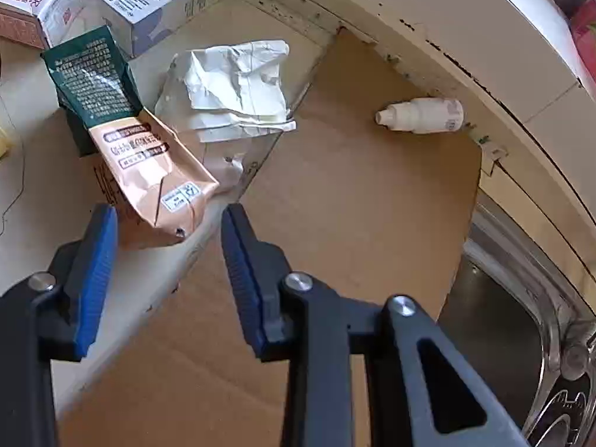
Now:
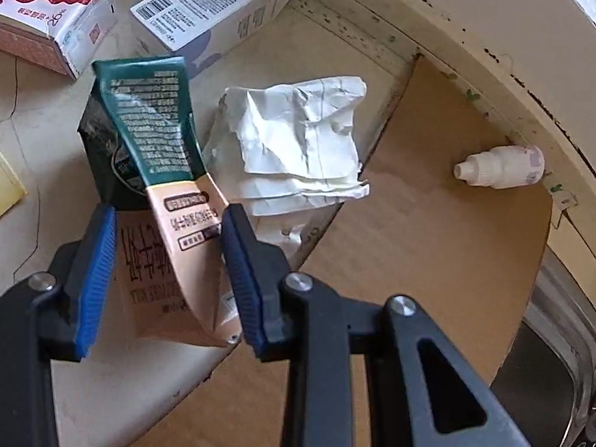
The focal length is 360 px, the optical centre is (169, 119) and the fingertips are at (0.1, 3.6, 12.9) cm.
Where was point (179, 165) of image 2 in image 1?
[120, 107]
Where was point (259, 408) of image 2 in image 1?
[224, 319]
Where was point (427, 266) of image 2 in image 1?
[359, 196]
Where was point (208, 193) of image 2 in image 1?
[152, 124]
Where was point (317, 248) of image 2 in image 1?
[256, 177]
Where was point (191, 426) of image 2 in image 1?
[165, 337]
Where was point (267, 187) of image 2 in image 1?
[210, 120]
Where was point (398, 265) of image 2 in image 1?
[333, 195]
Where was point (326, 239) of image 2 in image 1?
[264, 170]
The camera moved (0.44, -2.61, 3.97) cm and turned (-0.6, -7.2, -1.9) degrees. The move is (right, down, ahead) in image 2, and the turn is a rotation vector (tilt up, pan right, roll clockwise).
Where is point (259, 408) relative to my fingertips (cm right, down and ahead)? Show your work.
Same point in image 1: (224, 319)
Lens distortion: too large to triangulate
Depth ~ 11.3 cm
Right of the camera ~ 3.9 cm
Down from the camera ~ 12.3 cm
Offset = (right, down, depth) - fingertips = (3.9, 12.3, 11.3) - (0.1, 3.6, 12.9) = (3.8, 8.7, -1.6) cm
Between the fingers? no
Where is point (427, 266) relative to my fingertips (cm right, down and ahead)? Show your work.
Same point in image 1: (359, 196)
Lens distortion: too large to triangulate
Depth ~ 13.4 cm
Right of the camera ~ 12.8 cm
Down from the camera ~ 7.3 cm
Offset = (right, down, depth) - fingertips = (12.8, 7.3, 13.4) - (0.1, 3.6, 12.9) = (12.7, 3.7, 0.5) cm
Between the fingers? no
